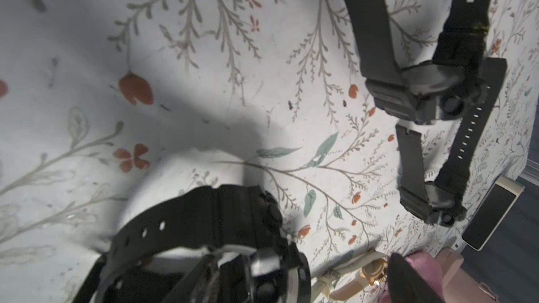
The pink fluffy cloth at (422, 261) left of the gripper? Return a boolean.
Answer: False
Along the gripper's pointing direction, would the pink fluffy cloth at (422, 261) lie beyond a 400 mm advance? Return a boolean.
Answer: False
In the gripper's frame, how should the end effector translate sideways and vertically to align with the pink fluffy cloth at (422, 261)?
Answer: 188 mm to the right, 252 mm down
